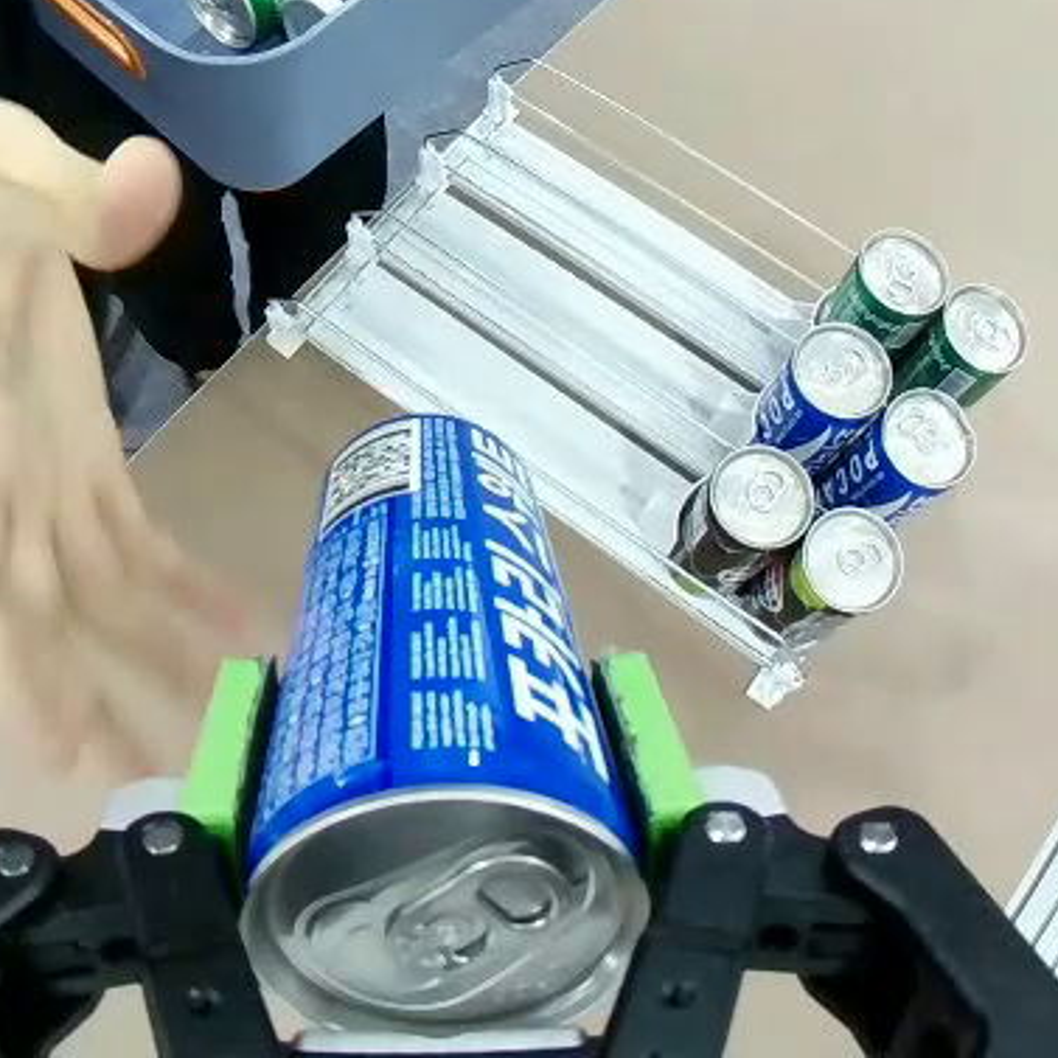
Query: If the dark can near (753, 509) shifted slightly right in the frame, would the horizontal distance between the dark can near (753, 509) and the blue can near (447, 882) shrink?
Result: no
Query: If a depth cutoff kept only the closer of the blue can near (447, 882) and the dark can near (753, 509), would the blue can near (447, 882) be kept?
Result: yes
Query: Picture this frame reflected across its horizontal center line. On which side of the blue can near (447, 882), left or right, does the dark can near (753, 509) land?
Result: right
